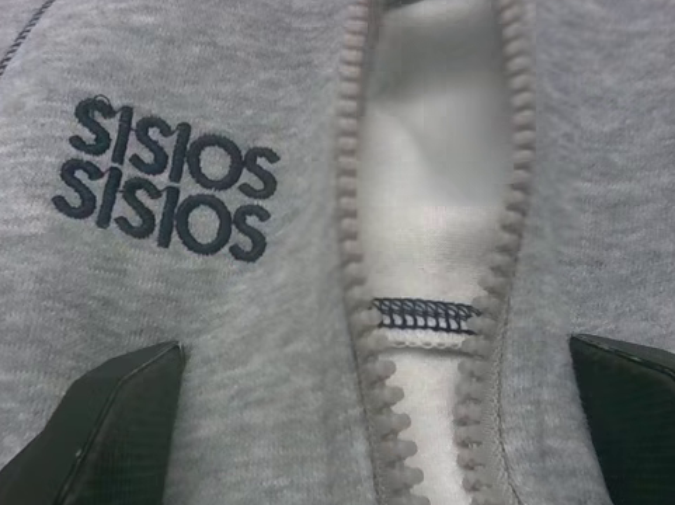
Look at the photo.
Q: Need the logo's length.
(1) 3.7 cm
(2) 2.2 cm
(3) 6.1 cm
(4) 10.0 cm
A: 1
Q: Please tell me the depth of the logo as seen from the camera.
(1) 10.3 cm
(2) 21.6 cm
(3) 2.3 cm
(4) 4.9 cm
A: 1
